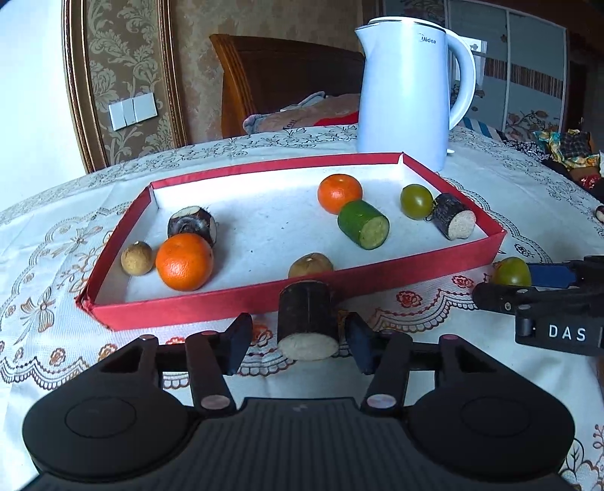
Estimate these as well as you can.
Relative to the camera, is the point at 149,306 farther off than the point at 260,130? Reply YES or NO.
Answer: NO
Relative to the camera, is the point at 492,109 farther off than the point at 269,147? Reply YES or NO.
Answer: YES
Relative to the camera, is the point at 283,32 farther off than the point at 77,198? Reply YES or NO.
Answer: YES
What's the range from the camera to the point at 258,23 in centimeters? Reply in plain English.
Answer: That's 108.6 cm.
Between the point at 283,32 and the point at 269,147, how far is it in centimeters? Reply in plain English.
Answer: About 132.2 cm.
